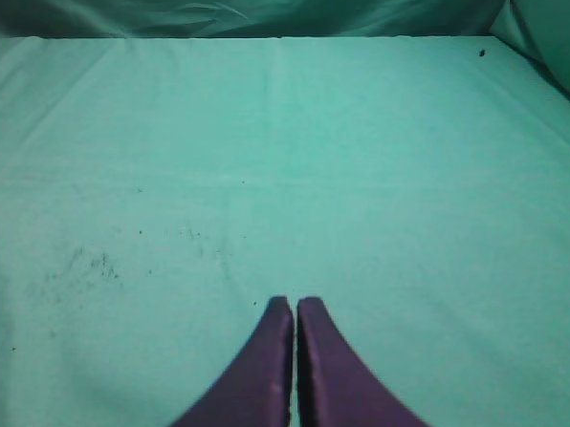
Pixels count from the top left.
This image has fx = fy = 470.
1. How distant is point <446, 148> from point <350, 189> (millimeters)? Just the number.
109
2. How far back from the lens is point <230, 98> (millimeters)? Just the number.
518
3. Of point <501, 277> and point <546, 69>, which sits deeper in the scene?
point <546, 69>
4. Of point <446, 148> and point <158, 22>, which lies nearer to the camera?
point <446, 148>
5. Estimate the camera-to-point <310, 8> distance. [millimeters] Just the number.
653
